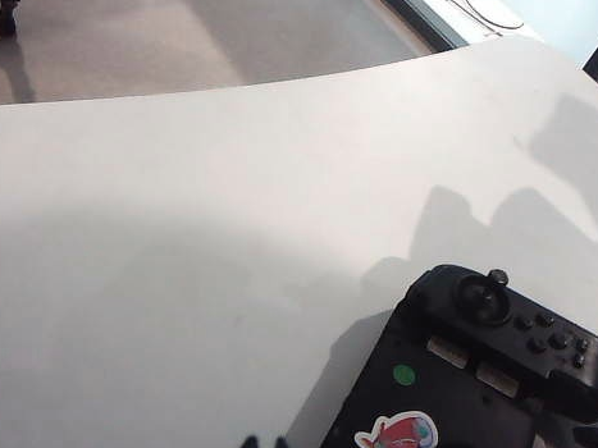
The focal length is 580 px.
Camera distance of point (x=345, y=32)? Around 196.5 cm
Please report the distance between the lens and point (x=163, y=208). Around 32.9 cm
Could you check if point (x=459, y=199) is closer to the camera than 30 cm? Nope
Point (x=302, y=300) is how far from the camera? Around 31.3 cm
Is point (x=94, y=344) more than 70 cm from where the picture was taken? Nope
